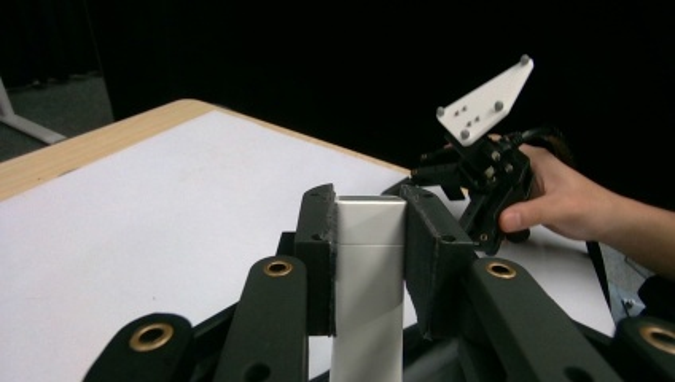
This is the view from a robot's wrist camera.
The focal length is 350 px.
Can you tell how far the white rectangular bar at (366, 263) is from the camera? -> about 10 cm
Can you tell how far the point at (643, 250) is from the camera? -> about 30 cm
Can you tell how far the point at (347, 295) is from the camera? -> about 10 cm
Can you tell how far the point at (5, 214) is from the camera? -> about 28 cm
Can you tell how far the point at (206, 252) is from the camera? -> about 28 cm
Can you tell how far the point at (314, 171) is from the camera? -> about 41 cm
